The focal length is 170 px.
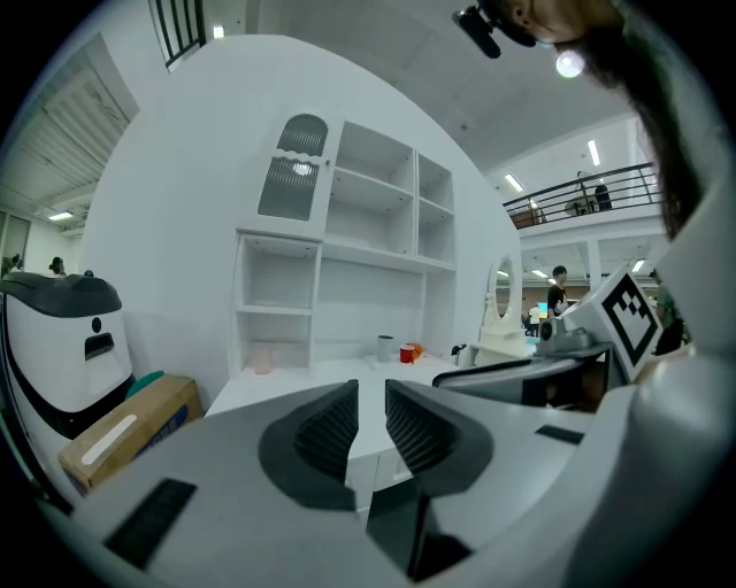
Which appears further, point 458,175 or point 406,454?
point 458,175

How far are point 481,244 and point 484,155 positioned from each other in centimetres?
428.7

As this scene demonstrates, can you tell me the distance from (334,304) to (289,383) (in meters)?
0.421

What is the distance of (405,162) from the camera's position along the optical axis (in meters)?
0.814

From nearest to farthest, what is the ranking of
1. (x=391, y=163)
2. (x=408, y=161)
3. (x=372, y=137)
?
(x=372, y=137) < (x=408, y=161) < (x=391, y=163)

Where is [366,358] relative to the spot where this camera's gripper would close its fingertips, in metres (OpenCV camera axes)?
(-0.019, 0.271, 0.728)

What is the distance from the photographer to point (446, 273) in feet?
2.984

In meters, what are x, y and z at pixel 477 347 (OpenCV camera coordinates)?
(0.893, 0.435, 1.250)

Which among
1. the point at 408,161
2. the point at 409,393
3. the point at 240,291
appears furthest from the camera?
the point at 408,161

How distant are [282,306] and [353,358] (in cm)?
42.6

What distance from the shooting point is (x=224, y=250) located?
630mm

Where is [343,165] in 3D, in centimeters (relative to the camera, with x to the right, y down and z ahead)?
(-14.0, -71.8, 83.3)

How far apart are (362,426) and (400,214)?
88.8cm

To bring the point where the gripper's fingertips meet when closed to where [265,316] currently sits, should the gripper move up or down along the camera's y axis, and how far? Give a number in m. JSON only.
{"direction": "down", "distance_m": 0.046}

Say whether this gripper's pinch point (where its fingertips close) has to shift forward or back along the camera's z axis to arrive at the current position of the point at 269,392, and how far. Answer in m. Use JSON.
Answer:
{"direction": "forward", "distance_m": 0.340}

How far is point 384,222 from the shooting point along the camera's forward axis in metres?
0.944

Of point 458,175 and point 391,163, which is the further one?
point 458,175

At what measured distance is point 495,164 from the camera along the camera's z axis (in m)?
3.184

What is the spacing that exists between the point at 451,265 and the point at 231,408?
1.033 metres

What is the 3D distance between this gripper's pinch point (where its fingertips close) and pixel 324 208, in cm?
60.7

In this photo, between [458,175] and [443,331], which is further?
[458,175]

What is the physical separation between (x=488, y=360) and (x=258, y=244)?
1.639 meters

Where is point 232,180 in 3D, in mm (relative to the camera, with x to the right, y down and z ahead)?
(-653, -549, 621)

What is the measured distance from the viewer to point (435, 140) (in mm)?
1159

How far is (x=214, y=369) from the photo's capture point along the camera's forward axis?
600 millimetres

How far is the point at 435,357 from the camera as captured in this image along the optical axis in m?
0.903

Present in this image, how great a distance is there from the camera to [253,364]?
1.931ft
